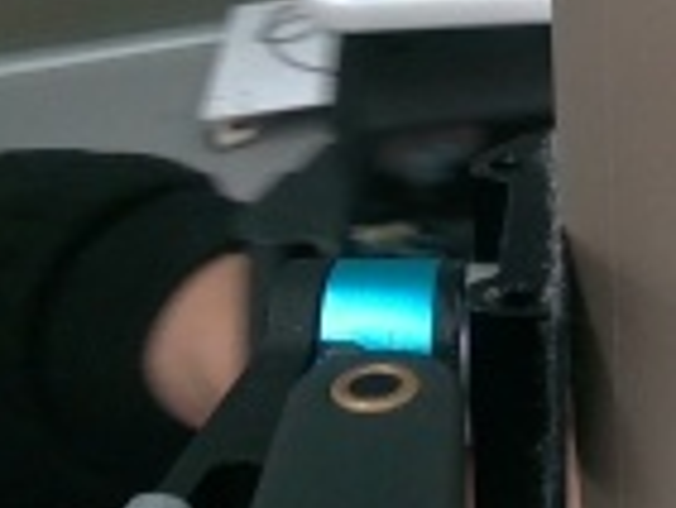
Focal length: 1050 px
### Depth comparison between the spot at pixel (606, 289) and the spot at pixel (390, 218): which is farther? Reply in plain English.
The spot at pixel (390, 218) is further away.

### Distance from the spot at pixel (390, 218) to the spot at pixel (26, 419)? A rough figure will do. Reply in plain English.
Around 6 in.

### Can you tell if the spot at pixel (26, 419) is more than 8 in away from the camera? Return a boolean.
true

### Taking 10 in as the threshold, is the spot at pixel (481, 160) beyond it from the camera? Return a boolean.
false

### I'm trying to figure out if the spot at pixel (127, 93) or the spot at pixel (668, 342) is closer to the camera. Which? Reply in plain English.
The spot at pixel (668, 342) is the nearer one.

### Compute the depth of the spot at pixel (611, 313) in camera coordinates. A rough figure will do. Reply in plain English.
Looks like 3 in.

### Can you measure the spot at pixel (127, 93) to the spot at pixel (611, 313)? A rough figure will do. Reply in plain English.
Looks like 94 in.

